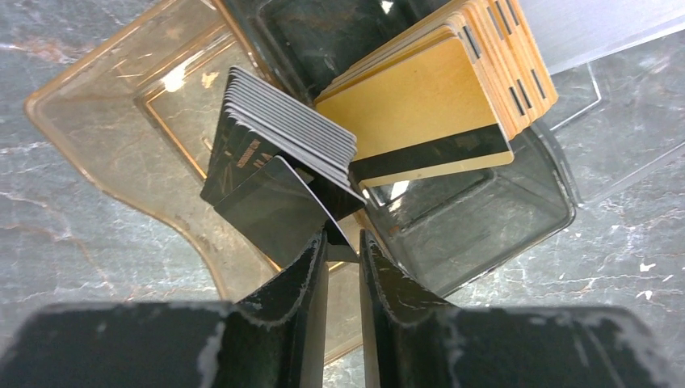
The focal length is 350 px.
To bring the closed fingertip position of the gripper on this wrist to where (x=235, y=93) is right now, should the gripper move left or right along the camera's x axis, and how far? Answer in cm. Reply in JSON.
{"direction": "left", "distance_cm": 3.8}

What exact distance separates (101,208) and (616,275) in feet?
1.123

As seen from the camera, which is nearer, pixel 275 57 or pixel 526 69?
pixel 526 69

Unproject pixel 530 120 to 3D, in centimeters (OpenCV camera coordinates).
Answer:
(7.2, -2.9, 13.7)

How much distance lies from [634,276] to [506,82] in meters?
0.215

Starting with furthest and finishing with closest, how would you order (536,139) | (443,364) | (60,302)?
1. (60,302)
2. (536,139)
3. (443,364)

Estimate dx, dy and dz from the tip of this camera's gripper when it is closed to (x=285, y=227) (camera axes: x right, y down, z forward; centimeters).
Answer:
(-2.5, -0.5, 0.1)

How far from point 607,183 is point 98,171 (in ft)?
1.014

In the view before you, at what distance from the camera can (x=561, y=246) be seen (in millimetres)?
236

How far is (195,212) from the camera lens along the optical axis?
0.206 meters

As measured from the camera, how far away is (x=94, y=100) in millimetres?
181

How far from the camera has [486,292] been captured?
0.242 meters

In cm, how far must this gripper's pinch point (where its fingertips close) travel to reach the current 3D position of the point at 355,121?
5.8

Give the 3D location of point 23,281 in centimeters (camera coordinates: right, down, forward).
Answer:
(-19.6, 5.2, 20.9)

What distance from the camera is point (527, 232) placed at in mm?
163

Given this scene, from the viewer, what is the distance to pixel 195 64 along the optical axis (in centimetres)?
18.0

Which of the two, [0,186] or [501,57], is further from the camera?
[0,186]

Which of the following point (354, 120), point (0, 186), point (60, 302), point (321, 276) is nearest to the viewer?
point (321, 276)

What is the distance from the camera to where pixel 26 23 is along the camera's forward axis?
0.168 m

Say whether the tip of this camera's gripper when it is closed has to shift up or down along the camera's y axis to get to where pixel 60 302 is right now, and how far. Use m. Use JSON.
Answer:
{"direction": "down", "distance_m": 0.049}

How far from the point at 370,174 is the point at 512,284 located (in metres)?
0.137

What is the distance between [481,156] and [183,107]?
6.01 inches

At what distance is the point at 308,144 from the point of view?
0.433ft

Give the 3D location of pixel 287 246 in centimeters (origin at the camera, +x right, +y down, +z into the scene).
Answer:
(-2.8, 2.3, 16.0)

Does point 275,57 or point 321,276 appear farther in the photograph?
point 275,57

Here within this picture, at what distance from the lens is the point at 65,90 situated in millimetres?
122

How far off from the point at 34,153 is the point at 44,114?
87 mm
